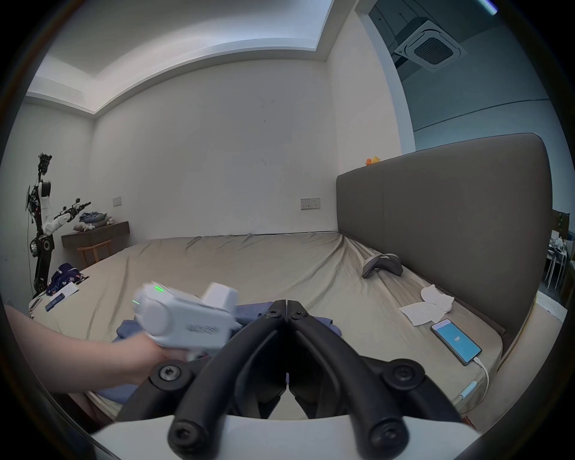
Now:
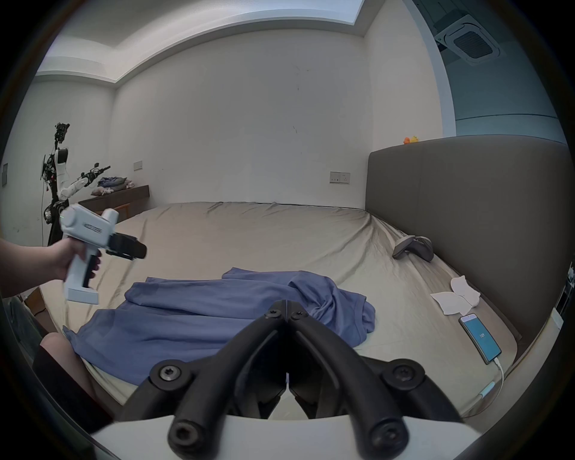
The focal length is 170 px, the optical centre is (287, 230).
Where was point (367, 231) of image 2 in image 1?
[338, 254]
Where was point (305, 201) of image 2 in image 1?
[280, 230]
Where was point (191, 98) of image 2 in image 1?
[165, 133]
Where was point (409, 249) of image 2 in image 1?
[379, 266]
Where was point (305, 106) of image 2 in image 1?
[273, 137]
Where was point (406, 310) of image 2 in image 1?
[373, 326]
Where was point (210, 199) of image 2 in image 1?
[188, 234]
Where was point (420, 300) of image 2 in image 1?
[387, 315]
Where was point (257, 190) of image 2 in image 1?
[232, 223]
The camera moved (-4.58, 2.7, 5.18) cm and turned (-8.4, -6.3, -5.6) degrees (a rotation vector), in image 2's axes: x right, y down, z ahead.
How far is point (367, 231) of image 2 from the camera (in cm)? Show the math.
Same point in image 1: (338, 254)
Lens distortion: too large to triangulate
Estimated depth ≈ 81.5 cm
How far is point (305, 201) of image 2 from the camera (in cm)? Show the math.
Same point in image 1: (280, 230)
Lens distortion: small
Corrected for the turn = (280, 230) rotated by (8.4, 6.3, 5.6) degrees = (300, 205)
Disparity in x = 300 - 305 = -5 px, too small to triangulate
Estimated depth ≈ 145.0 cm
